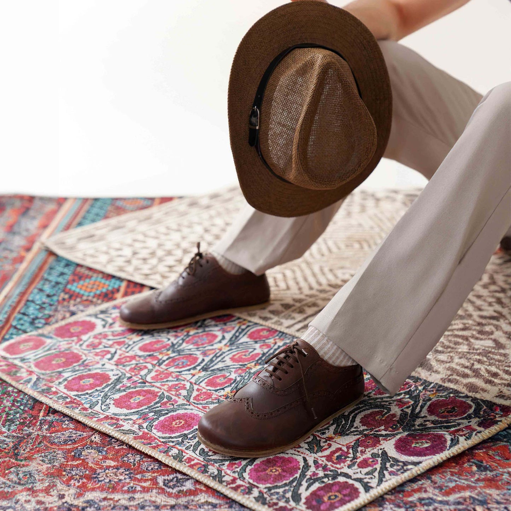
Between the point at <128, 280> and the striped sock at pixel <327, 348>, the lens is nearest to the striped sock at pixel <327, 348>.
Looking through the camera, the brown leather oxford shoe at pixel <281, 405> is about 1.26 metres away.
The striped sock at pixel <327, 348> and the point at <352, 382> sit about 0.07 metres from each other.
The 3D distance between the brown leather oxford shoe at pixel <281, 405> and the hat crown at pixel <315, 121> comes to 0.43 metres.
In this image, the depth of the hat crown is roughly 1.41 metres.
